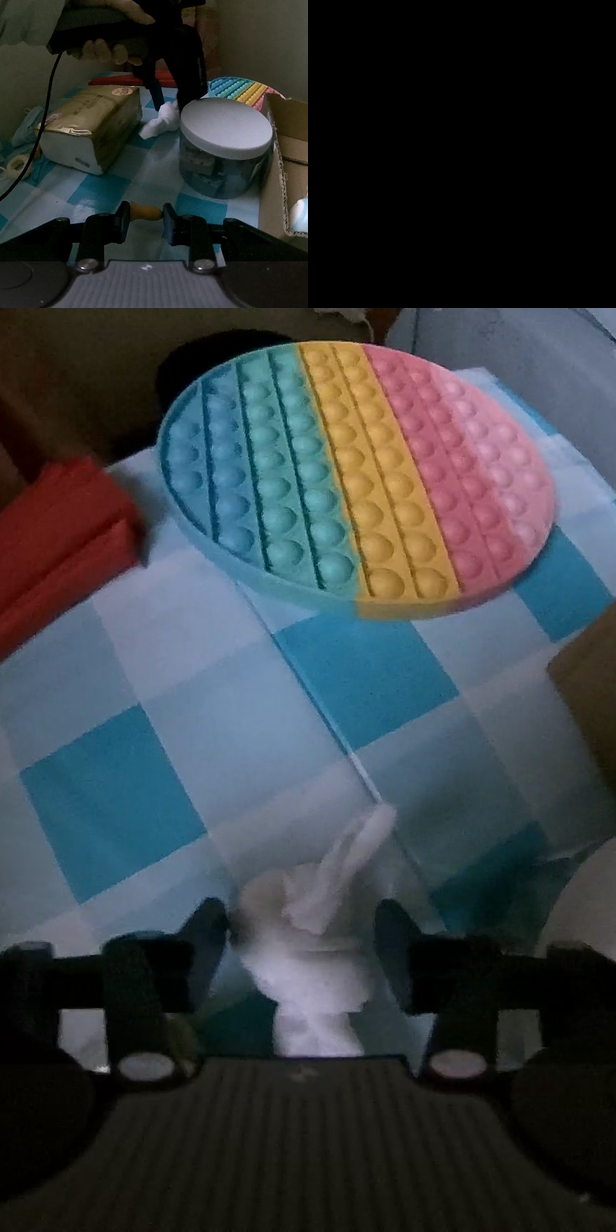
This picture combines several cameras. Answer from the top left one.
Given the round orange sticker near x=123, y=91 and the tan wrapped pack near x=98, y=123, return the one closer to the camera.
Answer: The tan wrapped pack.
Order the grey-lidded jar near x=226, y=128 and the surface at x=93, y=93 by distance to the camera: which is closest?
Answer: The grey-lidded jar near x=226, y=128.
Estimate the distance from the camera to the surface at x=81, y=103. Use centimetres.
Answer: 23.8cm.
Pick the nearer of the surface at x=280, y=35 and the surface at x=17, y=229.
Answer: The surface at x=17, y=229.
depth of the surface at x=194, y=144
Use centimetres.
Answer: 17.3cm.
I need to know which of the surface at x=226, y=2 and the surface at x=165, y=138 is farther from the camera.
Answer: The surface at x=226, y=2.
